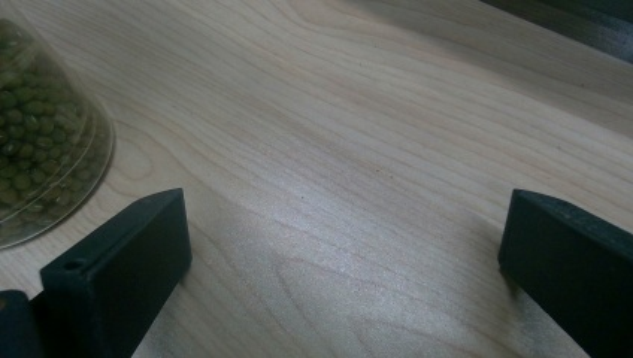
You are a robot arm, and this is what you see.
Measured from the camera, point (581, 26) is 6 inches away.
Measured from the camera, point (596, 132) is 5 inches away.
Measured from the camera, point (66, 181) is 5 inches away.
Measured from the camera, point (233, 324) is 4 inches away.
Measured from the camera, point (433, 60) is 6 inches away.
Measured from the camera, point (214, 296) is 4 inches away.
